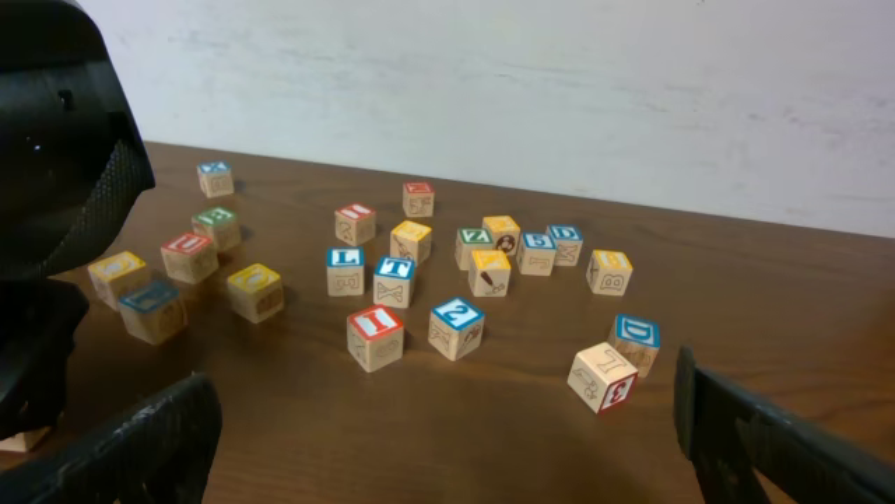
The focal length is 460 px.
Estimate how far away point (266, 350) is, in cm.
32.9
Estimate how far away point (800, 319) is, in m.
0.417
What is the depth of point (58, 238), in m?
0.157
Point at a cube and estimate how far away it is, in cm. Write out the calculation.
Position in the image: (604, 373)
Edges: (578, 353), (625, 399)
Span in the image = √((625 - 578)² + (399 - 353)²) = 66 px
Real span ≈ 4.4 cm
Depth = focal length · real span / span in the image = 460 · 4.4 / 66 = 30.7 cm
